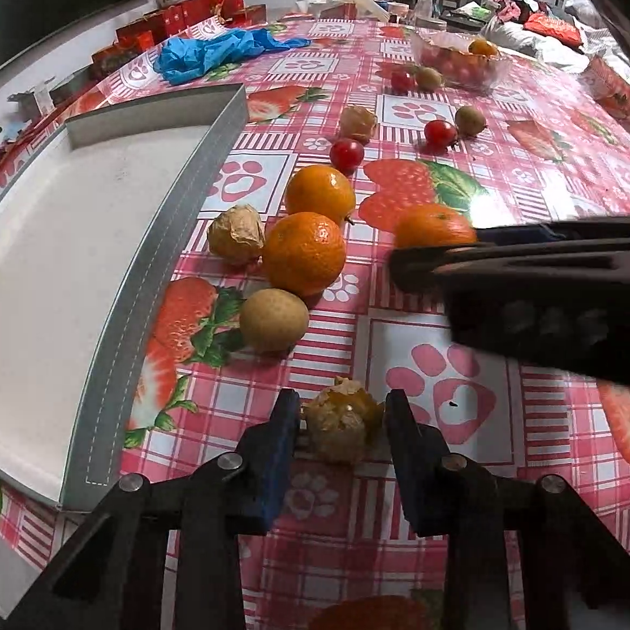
Operator: Based on this photo, what's the distance between the grey tray seen at (166, 247) and the papery-husked physalis seen at (342, 422)? Tell me briefly.
Robot: Roughly 4.6 in.
Operator: How wide does the papery-husked physalis seen at (342, 422) measure? Answer in a sentence.
Robot: I'd say 1.1 in.
Operator: Is the brown round fruit seen at (274, 320)'s width under 2 in?
Robot: yes
Operator: Estimate depth: the papery-husked physalis seen at (342, 422). Answer in a sentence.
Robot: I'd say 3.9 in.
Operator: Quick check: how far is the brown round fruit seen at (274, 320) from the blue glove seen at (220, 52)? Answer in a sentence.
Robot: The distance is about 15.7 in.
